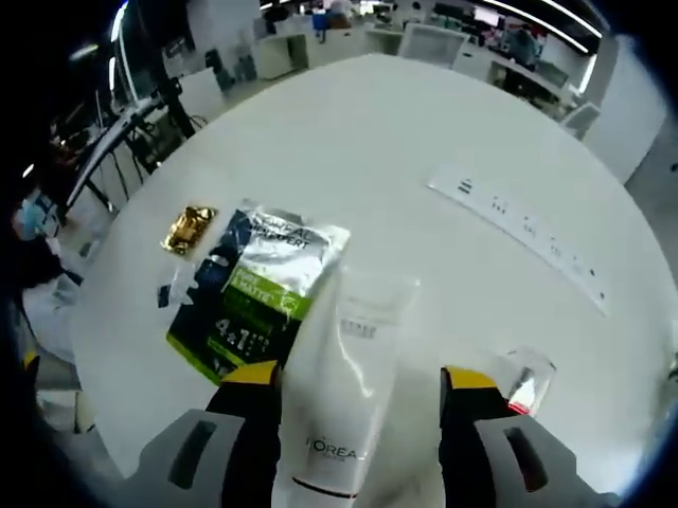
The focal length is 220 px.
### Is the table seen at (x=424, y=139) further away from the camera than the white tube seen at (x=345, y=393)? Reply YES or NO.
YES

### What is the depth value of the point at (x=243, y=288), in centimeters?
about 16.4 cm

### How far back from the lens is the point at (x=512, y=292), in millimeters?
about 156 mm

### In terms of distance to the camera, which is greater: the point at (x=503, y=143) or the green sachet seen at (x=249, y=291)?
the point at (x=503, y=143)

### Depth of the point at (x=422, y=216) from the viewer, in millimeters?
about 191 mm

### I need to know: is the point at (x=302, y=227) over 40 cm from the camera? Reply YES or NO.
NO

